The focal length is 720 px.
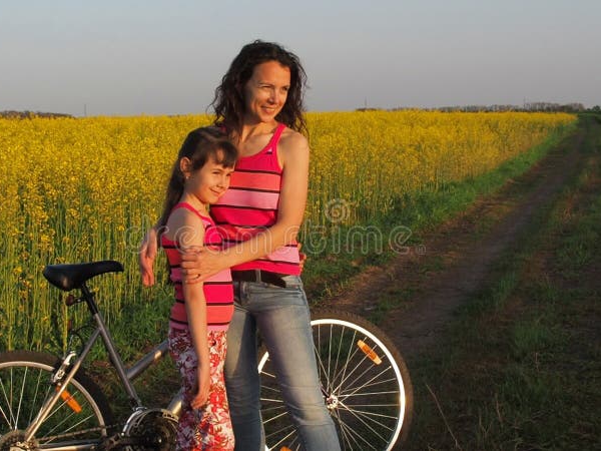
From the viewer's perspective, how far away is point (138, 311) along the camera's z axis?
6665 millimetres

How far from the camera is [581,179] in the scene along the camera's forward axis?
18.5 metres

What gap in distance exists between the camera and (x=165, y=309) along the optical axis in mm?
6674

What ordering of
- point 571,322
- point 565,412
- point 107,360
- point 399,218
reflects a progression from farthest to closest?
point 399,218 → point 571,322 → point 107,360 → point 565,412

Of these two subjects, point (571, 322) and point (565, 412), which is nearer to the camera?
point (565, 412)

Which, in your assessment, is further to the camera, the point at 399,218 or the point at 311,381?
the point at 399,218

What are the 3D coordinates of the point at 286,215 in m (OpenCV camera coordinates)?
(-0.05, -0.04, 2.78)

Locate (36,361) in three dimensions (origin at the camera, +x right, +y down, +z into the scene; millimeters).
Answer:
(-1111, 572, 3015)

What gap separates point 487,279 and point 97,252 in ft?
14.4

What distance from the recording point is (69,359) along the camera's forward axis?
304 cm

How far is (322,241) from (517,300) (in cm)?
352

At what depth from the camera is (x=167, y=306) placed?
22.1ft

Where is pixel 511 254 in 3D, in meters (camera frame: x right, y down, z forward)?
(2.79, 0.38, 9.70)

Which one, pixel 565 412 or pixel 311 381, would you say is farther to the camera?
pixel 565 412

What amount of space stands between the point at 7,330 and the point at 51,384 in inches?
106

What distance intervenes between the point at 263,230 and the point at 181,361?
602mm

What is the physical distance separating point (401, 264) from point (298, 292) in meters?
6.55

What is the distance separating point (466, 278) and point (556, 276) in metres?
0.99

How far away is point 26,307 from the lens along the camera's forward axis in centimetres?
552

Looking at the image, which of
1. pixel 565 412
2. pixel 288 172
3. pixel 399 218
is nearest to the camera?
pixel 288 172

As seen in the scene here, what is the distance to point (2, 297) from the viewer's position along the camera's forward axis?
5.49 m

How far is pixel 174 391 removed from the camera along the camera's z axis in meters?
4.96

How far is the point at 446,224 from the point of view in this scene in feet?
40.7
